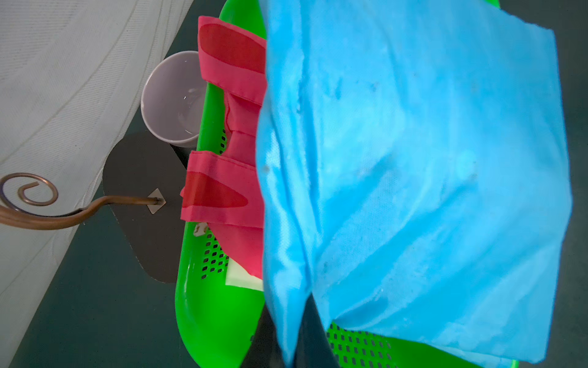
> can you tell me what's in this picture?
a gripper holds a light blue piece of fabric over a bright green basket with a folded pinkish-red item in it, next to a pale cup and a curled copper-coloured metal piece.
> From where the camera sits, does the red folded garment at 235,159 lie nearer than the grey cup at 175,99? Return a boolean.
True
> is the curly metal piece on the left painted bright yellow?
no, it's a copper-brown colour
> which of the point at 413,159 and the basket at 216,312 does the camera see from farther away
The basket.
> Find the distance between the grey cup at 175,99 and the point at 413,159.
~32.3cm.
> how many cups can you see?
just one
> Farther one, the surface at 58,288 or the surface at 289,25?
The surface at 58,288.
